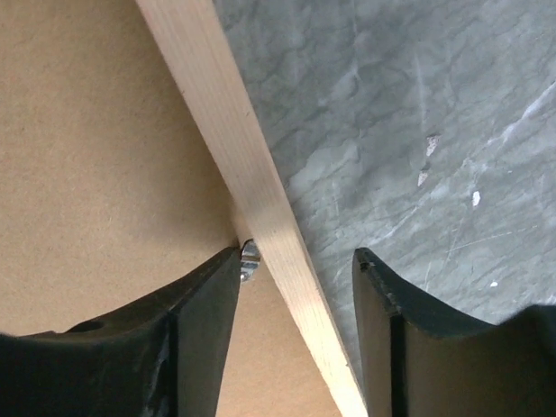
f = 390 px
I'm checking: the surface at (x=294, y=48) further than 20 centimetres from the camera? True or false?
false
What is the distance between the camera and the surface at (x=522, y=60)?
13.1 centimetres from the camera.
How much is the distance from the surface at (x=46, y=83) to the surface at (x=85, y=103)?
Straight line: 1.1 centimetres.
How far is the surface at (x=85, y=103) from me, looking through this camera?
Roughly 12.0 centimetres from the viewpoint.
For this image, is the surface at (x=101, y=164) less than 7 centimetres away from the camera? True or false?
false
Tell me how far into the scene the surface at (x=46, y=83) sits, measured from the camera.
Roughly 11.5 centimetres from the viewpoint.
